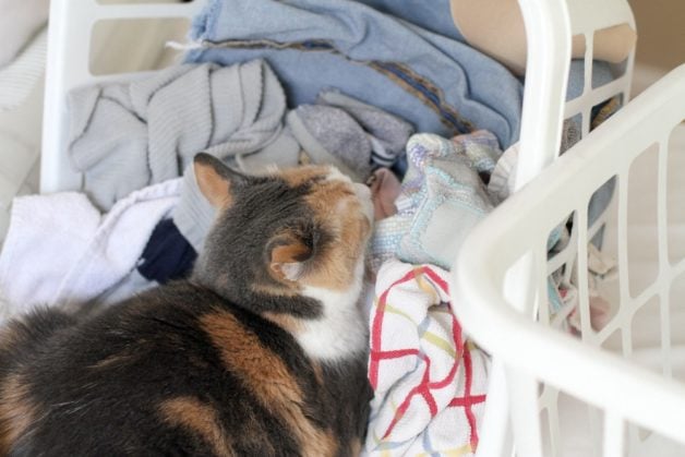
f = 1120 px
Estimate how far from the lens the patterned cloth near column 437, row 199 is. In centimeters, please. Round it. About 85 centimeters from the camera.
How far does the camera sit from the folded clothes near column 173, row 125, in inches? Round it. Roughly 39 inches from the viewpoint.
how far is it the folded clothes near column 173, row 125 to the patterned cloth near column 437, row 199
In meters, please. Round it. Roughly 0.27 meters in a straight line.
